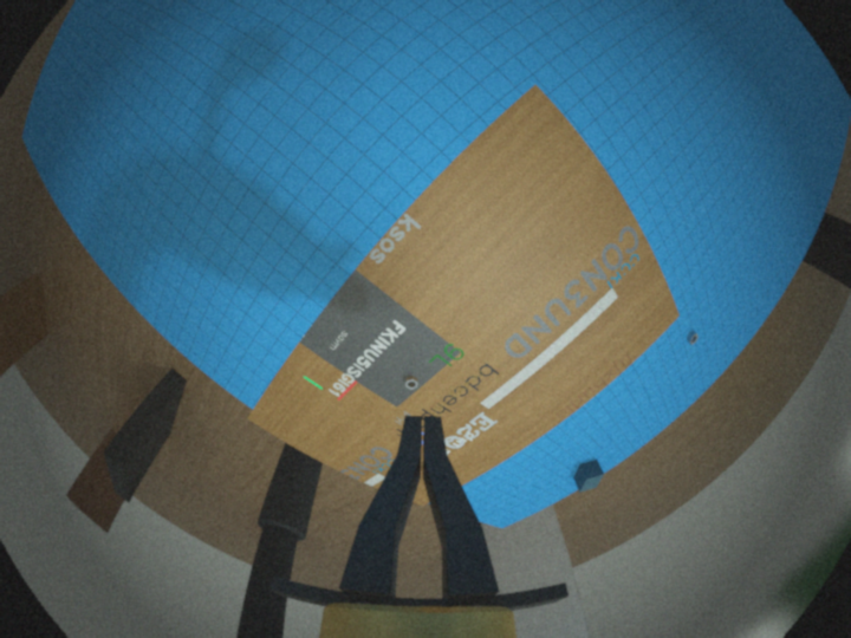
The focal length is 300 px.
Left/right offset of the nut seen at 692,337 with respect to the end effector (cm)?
Right 28.9 cm
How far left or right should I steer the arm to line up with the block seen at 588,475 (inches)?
Right 8.2 in
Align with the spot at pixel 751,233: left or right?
Right
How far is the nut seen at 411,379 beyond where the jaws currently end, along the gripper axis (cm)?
Approximately 8.6 cm
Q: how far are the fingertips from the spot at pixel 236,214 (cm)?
Approximately 19.0 cm
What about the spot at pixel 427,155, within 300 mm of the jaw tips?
Yes
